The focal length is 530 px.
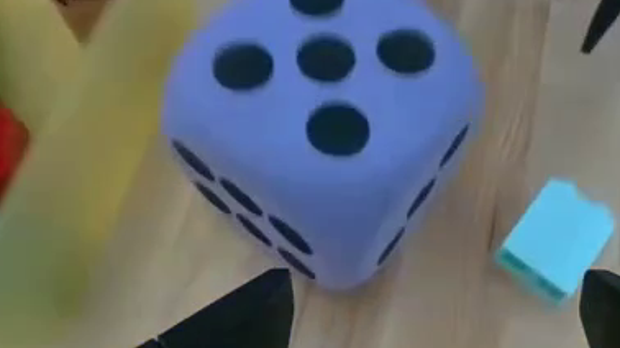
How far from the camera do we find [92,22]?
224 mm

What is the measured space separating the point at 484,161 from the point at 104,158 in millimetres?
149

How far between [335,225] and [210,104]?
1.84 inches

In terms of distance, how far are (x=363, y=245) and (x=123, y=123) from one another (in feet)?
0.364

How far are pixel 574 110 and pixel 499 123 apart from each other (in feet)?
0.125

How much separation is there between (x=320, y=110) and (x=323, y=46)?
22mm

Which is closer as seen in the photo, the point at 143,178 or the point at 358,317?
the point at 358,317

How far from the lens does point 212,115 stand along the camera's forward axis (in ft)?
0.481

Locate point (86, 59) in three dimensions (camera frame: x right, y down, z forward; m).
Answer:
(-0.066, -0.034, 0.172)

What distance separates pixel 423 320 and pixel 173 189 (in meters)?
0.113

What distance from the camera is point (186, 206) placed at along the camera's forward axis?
0.223m

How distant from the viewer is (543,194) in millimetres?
199

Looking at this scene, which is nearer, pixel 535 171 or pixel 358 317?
pixel 358 317

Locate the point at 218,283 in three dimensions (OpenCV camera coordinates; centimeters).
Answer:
(-3.3, 4.1, 20.7)

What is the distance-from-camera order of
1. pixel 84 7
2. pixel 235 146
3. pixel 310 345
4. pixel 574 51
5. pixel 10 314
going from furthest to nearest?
pixel 574 51
pixel 84 7
pixel 310 345
pixel 10 314
pixel 235 146

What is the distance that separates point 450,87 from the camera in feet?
0.486

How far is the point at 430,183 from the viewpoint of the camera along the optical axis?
16.3cm

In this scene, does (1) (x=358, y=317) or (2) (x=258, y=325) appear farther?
(1) (x=358, y=317)

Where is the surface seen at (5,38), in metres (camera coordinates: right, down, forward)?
(-0.134, -0.060, 0.265)

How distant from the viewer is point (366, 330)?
0.639ft

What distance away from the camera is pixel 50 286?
0.187 metres

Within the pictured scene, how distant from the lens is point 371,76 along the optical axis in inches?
5.92

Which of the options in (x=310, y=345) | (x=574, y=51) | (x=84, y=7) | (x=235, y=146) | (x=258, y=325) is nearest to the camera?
(x=258, y=325)
